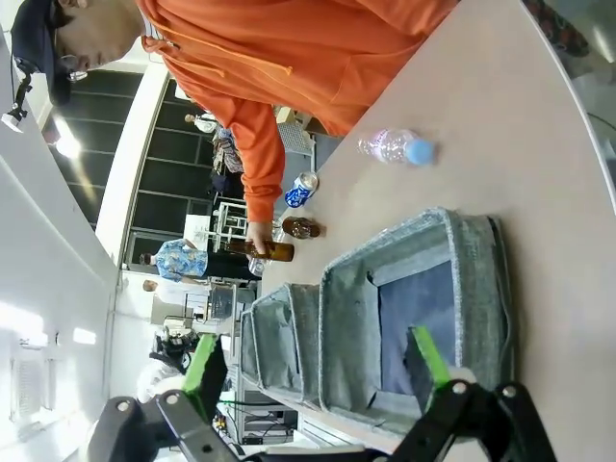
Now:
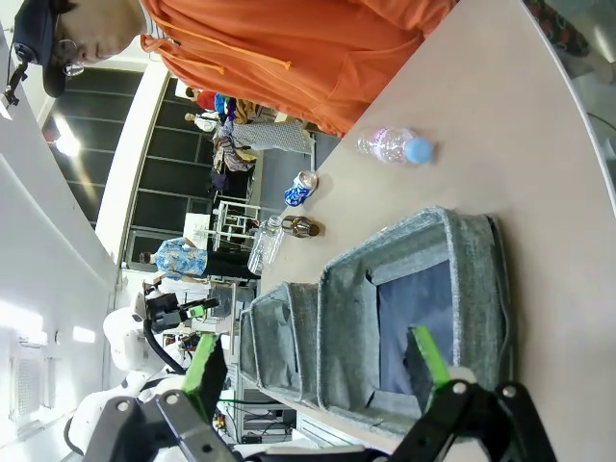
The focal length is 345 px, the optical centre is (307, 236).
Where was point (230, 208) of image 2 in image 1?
[230, 209]
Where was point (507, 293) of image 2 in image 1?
[509, 293]
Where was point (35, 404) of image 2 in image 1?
[35, 406]
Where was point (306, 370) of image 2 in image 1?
[307, 371]
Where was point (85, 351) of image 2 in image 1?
[85, 353]
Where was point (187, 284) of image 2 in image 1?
[187, 285]
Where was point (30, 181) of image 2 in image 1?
[30, 182]
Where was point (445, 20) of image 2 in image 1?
[445, 21]
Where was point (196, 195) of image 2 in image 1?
[196, 197]
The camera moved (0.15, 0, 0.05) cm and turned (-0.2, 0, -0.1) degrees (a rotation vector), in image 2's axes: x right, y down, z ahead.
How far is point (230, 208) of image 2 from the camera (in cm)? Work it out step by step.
Match in image 1: (230, 209)
Lens distortion: small
Corrected for the turn = (230, 209) rotated by (0.2, 0, 0.1) degrees = (230, 208)
Shift in x = 230 - 230 = 0 px, too small to triangulate
Estimated depth ~ 582.4 cm
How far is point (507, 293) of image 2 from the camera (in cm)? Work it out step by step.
Match in image 1: (509, 293)
Lens distortion: too large to triangulate
Estimated depth ~ 28.6 cm
